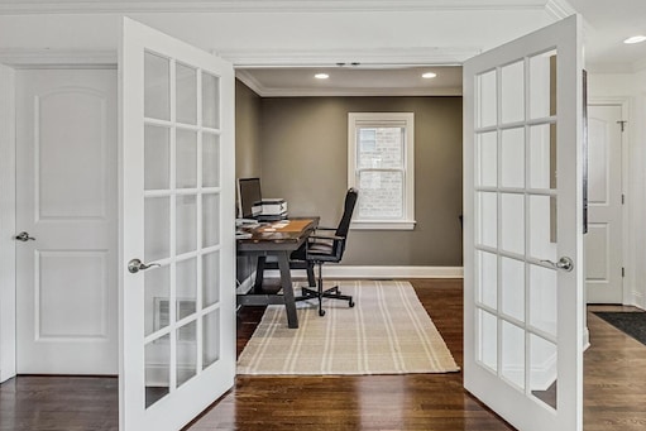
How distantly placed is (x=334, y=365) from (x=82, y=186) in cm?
191

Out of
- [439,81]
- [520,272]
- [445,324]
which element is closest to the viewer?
[520,272]

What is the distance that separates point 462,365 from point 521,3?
2.24 m

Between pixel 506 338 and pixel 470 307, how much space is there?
0.24 meters

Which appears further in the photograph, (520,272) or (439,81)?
(439,81)

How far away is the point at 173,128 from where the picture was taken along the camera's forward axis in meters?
2.15

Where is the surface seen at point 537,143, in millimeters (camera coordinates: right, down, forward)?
(1106, -371, 2241)

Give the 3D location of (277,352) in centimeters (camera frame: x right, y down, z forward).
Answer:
(-31, 95, 323)

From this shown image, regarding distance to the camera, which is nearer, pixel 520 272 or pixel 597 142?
pixel 520 272

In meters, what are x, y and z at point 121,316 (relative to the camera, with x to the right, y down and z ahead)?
(-0.82, 0.41, 1.92)

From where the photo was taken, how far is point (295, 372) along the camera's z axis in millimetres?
2903

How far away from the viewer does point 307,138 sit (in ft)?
18.2

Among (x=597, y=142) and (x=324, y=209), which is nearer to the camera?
(x=597, y=142)

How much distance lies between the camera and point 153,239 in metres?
2.08

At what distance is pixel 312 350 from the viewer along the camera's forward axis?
127 inches

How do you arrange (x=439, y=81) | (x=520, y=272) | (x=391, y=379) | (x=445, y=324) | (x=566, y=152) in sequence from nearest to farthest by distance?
1. (x=566, y=152)
2. (x=520, y=272)
3. (x=391, y=379)
4. (x=445, y=324)
5. (x=439, y=81)

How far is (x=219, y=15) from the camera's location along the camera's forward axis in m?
2.65

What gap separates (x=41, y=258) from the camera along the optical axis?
2.89 meters

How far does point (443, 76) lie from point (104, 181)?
3.40m

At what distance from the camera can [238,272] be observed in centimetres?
463

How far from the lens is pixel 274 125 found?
18.2 ft

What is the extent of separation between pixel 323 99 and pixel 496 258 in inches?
146

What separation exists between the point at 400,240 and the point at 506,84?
3.41m
